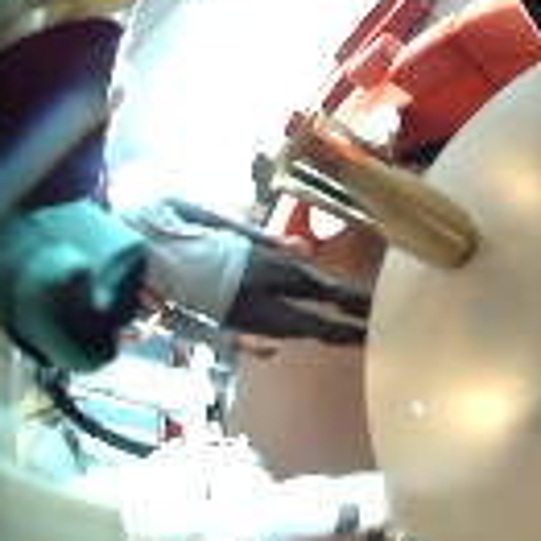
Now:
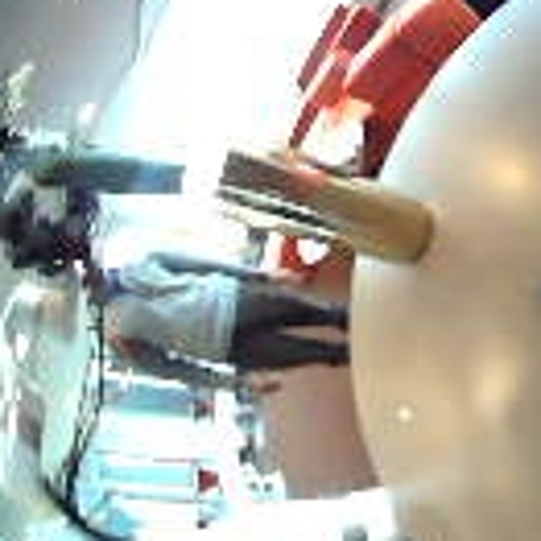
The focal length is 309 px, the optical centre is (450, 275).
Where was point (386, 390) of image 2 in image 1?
[399, 383]
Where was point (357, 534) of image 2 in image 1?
[350, 514]
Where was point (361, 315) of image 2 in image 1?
[385, 307]
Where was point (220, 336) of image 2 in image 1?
[224, 294]
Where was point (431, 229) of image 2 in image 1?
[474, 242]
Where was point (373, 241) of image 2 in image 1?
[420, 243]
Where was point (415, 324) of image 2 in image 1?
[440, 326]
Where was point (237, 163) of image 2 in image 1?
[312, 143]
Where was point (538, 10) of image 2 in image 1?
out of view
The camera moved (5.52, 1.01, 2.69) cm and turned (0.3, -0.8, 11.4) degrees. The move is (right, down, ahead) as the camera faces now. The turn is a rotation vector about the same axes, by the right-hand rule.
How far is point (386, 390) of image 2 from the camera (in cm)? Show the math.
Same point in image 1: (399, 383)
Lens distortion: small
Corrected for the turn = (399, 383) rotated by (-0.3, 0.8, -11.4) degrees = (426, 392)
Shift in x = 426 - 386 = 40 px
Pixels from centre = 426 - 450 = -24 px
Depth = (focal length · move right - pixels from centre · move ahead) / shift = (309 · 5.52 - (-24) · 2.69) / 40 = (1705.68 - (-64.56)) / 40 = 1770.24 / 40 = 44.3 cm
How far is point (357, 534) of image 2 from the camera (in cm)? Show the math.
Same point in image 1: (350, 514)
Lens distortion: too large to triangulate
Estimated depth ≈ 34.7 cm
